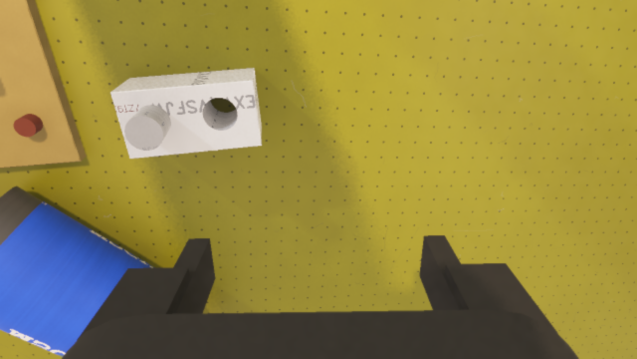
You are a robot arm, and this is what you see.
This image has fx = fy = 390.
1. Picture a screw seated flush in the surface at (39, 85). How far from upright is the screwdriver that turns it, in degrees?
0
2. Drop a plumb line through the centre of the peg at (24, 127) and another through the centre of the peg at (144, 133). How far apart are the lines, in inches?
3
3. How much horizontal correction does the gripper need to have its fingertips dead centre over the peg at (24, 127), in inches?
5
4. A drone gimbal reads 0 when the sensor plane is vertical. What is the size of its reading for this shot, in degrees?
63
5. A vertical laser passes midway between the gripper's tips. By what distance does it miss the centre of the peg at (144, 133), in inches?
3
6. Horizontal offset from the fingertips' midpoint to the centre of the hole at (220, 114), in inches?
2
